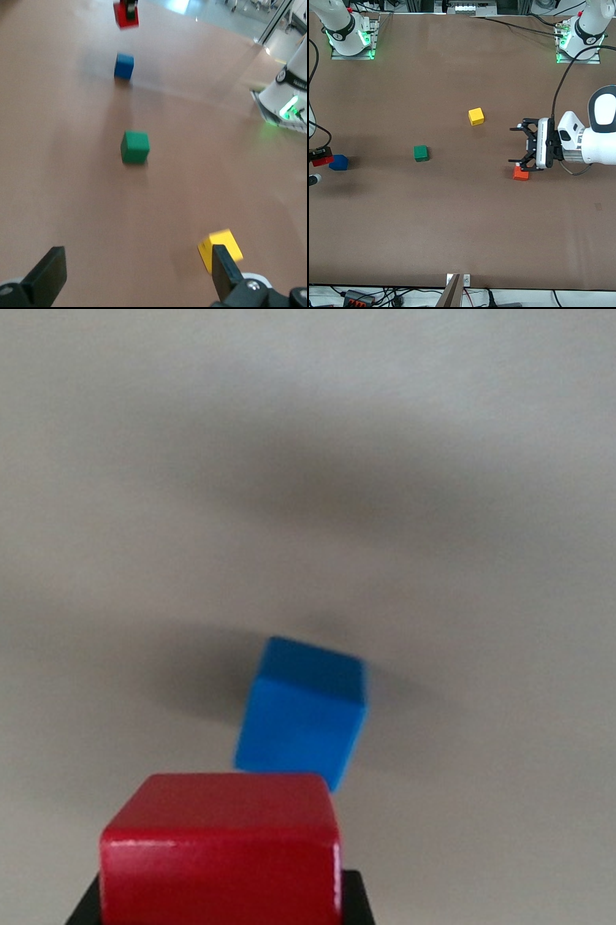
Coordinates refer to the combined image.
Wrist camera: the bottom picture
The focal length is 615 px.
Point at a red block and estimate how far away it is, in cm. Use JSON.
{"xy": [219, 904], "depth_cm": 12.9}
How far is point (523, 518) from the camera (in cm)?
26.4
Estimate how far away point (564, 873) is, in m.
0.340
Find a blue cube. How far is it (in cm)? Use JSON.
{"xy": [303, 710], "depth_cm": 26.1}
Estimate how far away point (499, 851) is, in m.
0.339
